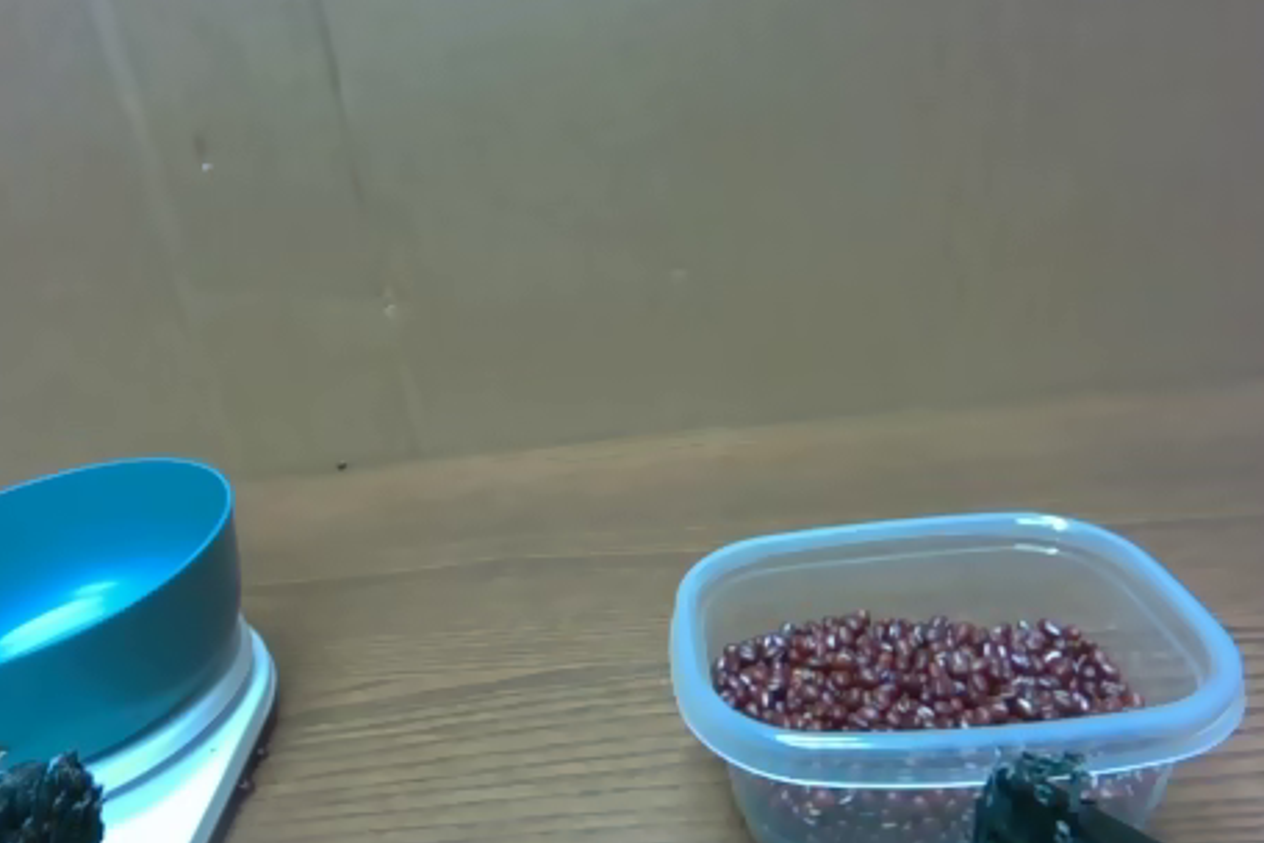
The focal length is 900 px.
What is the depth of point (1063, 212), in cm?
54.1
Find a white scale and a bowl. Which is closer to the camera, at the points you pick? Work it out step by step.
White scale: pixel (167, 777), depth ≈ 34.5 cm
Bowl: pixel (857, 800), depth ≈ 25.3 cm
Depths: 25.3 < 34.5
Closer: bowl
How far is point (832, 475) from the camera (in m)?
0.53
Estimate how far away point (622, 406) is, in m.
0.62
